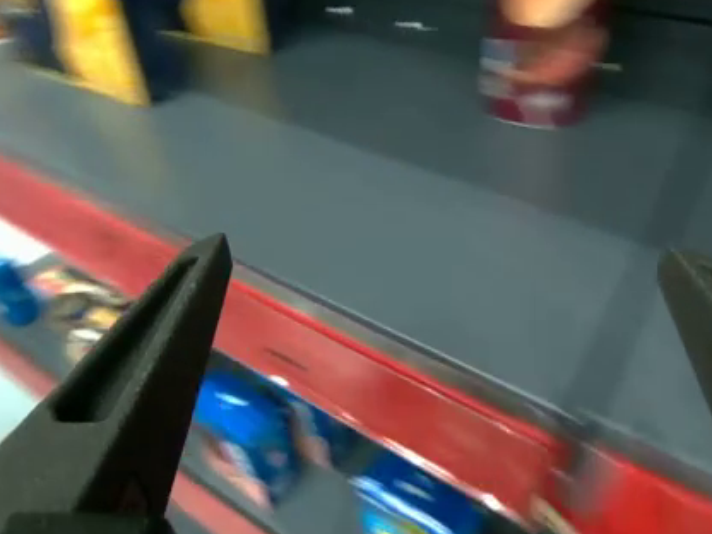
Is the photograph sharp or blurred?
The photograph is noticeably blurred, apparently by motion.

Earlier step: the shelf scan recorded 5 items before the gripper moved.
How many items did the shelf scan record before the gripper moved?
The shelf scan recorded 5 items.

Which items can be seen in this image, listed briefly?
Dark gripper jaws, blue packages, yellow packages, a dark red container

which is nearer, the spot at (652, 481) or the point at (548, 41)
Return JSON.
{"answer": "spot at (652, 481)"}

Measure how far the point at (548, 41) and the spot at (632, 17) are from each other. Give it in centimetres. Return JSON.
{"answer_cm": 10.0}

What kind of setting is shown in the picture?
Grey shelving with red front edges

